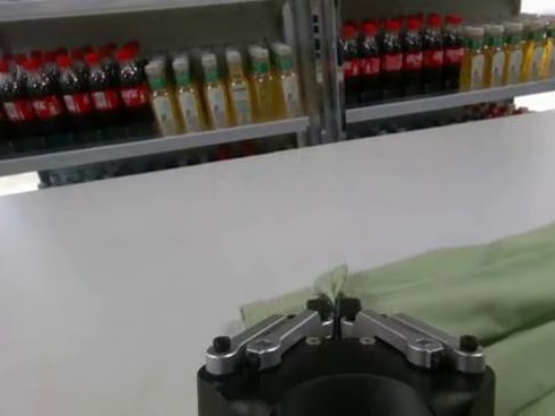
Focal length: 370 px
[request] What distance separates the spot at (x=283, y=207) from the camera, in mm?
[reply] It's roughly 432 millimeters from the lens.
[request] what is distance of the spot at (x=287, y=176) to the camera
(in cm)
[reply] That's 51.7 centimeters.
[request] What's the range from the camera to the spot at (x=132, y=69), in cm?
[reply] Its depth is about 103.6 centimeters.
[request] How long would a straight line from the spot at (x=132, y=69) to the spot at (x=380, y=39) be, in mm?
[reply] Roughly 722 millimeters.
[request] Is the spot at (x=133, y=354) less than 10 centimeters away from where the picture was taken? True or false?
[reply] False.
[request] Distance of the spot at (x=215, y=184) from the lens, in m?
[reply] I'd say 0.522 meters.
